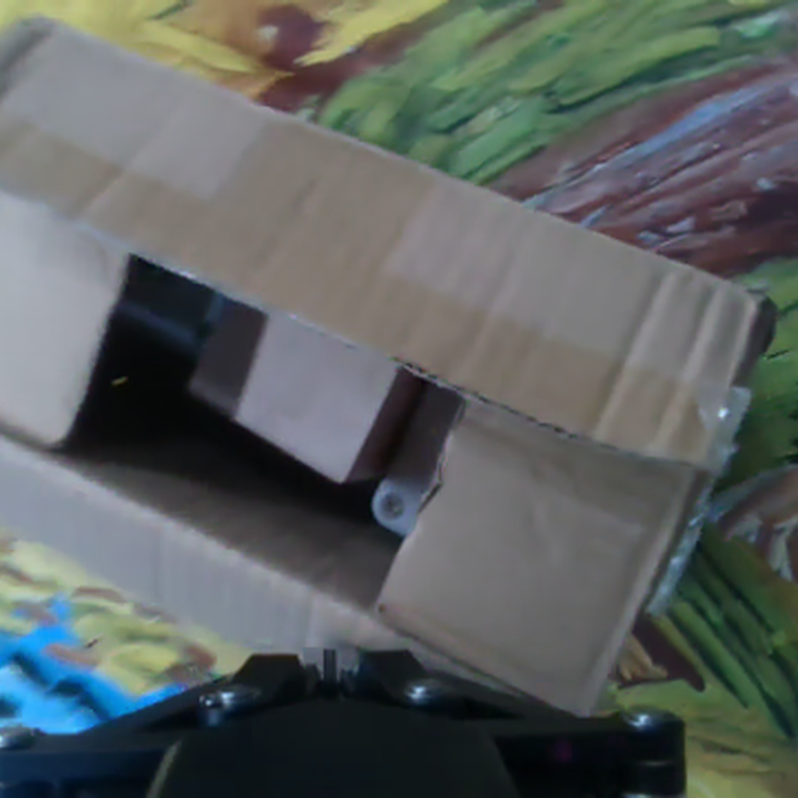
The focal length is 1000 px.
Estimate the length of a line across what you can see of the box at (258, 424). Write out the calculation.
Actual size ≈ 13.1 cm
Edge pixels: (185, 616), (366, 147)
Size in pixels = sqrt((366 - 185)^2 + (616 - 147)^2) = 503 px
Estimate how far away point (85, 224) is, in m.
0.233
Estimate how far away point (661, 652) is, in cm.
36.5
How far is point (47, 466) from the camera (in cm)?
26.8
